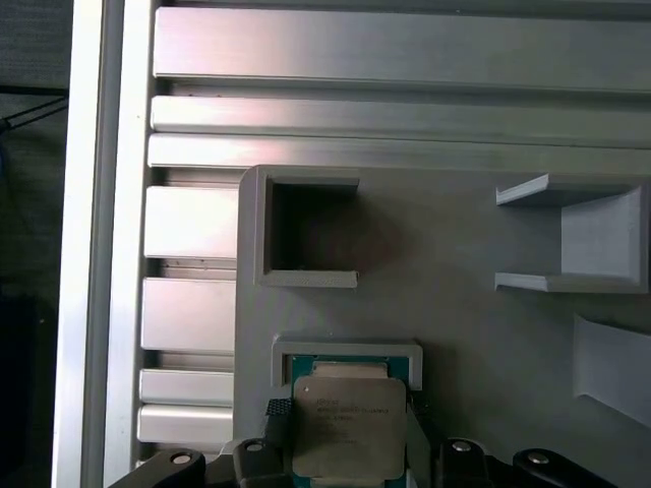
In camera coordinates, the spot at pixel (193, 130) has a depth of 17.8 cm.
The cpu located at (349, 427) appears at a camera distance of 14.8 cm.
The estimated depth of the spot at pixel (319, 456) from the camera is 14.8 cm.
